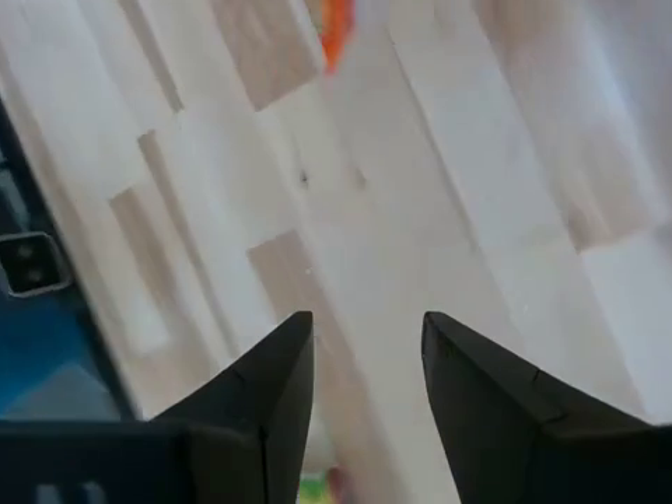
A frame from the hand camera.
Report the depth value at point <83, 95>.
About 31.3 centimetres.
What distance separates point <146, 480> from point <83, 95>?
About 34.5 centimetres.
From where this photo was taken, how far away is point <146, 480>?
About 3.6 centimetres.
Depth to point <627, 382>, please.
About 23.6 centimetres.
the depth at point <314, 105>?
About 26.5 centimetres.
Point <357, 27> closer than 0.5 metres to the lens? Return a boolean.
True
